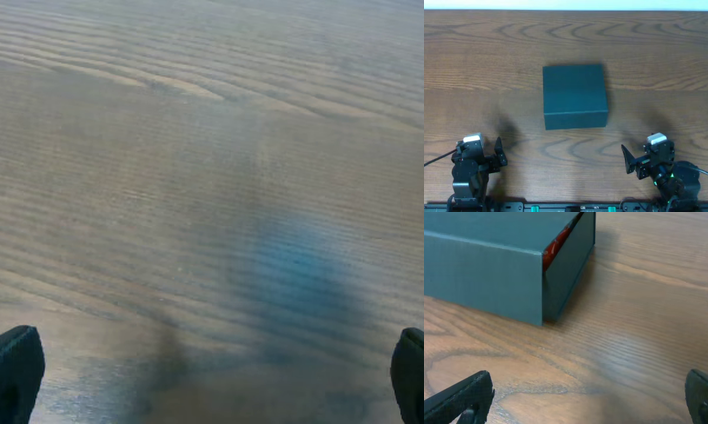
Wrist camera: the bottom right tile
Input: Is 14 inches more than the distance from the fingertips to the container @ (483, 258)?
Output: yes
